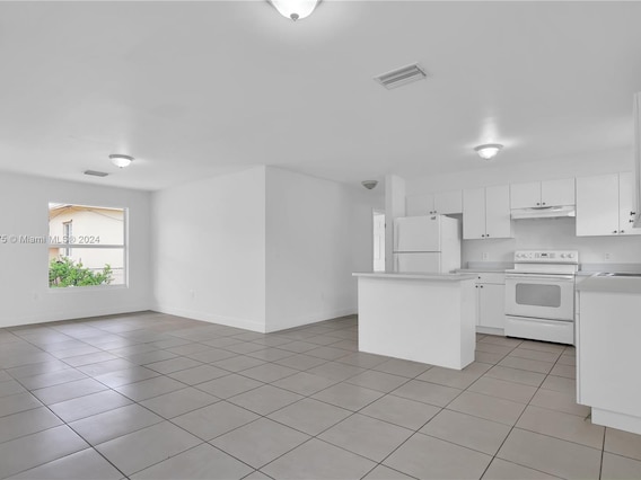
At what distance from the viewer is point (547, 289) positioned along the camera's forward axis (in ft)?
16.3

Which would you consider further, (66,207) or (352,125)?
(66,207)

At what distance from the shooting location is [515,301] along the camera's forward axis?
5207 millimetres

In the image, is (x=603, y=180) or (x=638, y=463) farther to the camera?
(x=603, y=180)

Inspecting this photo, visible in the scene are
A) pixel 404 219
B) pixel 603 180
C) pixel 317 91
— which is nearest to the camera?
pixel 317 91

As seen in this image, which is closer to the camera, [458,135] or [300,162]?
[458,135]

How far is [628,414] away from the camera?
8.22 feet

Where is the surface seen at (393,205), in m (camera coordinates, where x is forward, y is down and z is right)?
(6.24, -0.56, 1.18)

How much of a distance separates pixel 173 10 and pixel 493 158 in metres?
4.55

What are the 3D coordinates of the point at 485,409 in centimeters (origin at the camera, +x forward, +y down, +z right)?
(285, 125, 122)

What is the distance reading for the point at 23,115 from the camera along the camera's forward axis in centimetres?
362

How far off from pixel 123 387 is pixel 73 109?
2537mm

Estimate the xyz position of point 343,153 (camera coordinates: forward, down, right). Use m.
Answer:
(5.09, -1.14, 0.30)

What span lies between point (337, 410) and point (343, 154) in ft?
10.9

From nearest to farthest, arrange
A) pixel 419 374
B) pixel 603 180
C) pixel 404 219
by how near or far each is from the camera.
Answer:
pixel 419 374 < pixel 603 180 < pixel 404 219

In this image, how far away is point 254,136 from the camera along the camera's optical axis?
14.1ft

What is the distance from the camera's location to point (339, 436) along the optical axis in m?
2.42

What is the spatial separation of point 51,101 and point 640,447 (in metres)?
4.97

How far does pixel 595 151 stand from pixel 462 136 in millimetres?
2012

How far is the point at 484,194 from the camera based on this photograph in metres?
5.82

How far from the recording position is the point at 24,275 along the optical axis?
6367mm

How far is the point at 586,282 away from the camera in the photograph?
2.76 m

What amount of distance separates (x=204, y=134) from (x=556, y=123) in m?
3.68
